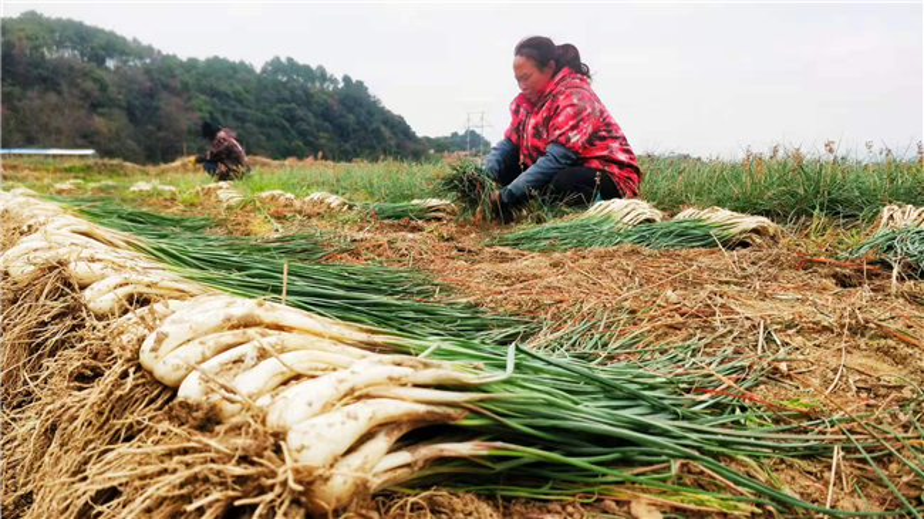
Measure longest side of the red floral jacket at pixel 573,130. about 0.73 m
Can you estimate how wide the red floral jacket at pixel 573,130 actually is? about 0.51 m
